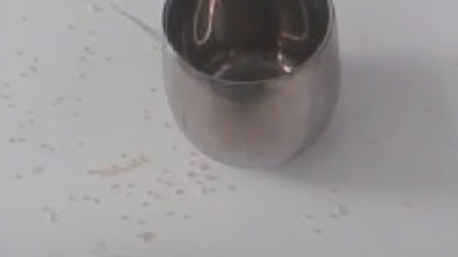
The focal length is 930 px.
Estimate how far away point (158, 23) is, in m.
0.464
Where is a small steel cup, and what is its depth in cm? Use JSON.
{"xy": [248, 16], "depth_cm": 40.5}
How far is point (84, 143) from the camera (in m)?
0.430
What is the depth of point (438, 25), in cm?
45.1
